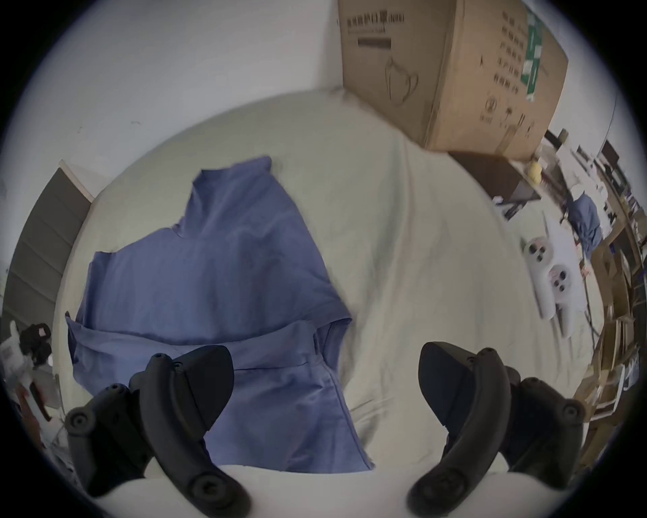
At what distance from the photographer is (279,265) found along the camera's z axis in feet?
0.695

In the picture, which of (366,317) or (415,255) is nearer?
(366,317)

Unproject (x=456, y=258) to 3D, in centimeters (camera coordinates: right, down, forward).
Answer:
(16.9, -0.1, 20.5)

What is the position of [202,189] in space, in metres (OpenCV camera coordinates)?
(-0.212, -0.124, 0.280)

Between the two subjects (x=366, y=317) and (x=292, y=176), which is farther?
(x=292, y=176)

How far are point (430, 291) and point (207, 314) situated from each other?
25.4 centimetres

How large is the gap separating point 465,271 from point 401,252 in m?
0.090

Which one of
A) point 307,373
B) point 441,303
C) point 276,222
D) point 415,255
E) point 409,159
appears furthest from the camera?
point 409,159

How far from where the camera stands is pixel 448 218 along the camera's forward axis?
0.769 ft

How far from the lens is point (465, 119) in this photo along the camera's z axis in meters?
0.245

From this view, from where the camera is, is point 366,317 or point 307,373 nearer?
point 307,373

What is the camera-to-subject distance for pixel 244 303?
194 mm

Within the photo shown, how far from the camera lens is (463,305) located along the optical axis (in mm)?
178

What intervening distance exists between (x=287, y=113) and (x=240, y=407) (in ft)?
2.058

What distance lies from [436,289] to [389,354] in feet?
0.294

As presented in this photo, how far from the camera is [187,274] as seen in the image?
218mm

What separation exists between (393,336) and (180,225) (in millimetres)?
349

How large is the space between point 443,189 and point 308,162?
233 millimetres

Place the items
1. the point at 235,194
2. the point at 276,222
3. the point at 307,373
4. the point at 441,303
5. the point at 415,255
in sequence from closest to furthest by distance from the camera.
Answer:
the point at 307,373 < the point at 441,303 < the point at 415,255 < the point at 276,222 < the point at 235,194

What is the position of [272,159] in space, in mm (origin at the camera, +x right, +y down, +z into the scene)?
(-94, -186, 317)

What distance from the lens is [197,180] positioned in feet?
0.936

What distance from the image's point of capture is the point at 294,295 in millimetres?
194

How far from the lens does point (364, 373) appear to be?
0.158m
